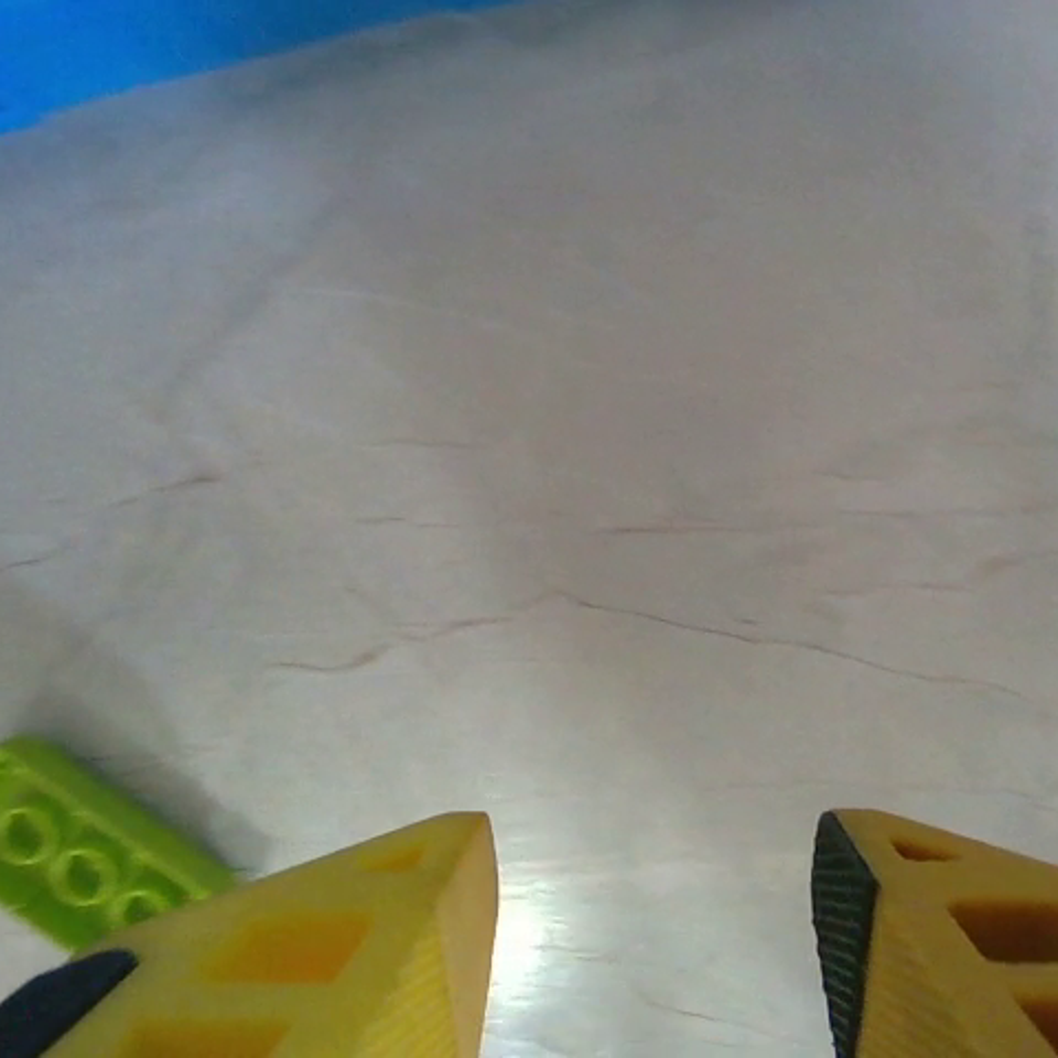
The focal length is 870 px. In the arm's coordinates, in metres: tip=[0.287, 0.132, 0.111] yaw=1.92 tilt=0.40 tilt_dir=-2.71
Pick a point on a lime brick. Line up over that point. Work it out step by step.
Lime brick: at (62, 843)
Spot straight below the gripper: (670, 663)
Offset right in the image: about -0.136 m
Offset up in the image: about -0.039 m
Image right, in the arm's axes = (cos(yaw), sin(yaw)) = (cos(1.92), sin(1.92)) = (-0.342, 0.940)
Image up, in the arm's axes = (-sin(yaw), cos(yaw)) = (-0.940, -0.342)
Move = offset right * image right + offset up * image up = -0.136 * (-0.342, 0.940) + (-0.039) * (-0.940, -0.342) = (0.083, -0.115) m
Target = tip + move = (0.287, 0.132) + (0.083, -0.115) = (0.370, 0.017) m
Length of the move = sqrt(0.083^2 + (-0.115)^2) = 0.142 m
Lined up before moving (within 0.02 m)? 0.142 >= 0.02, so no
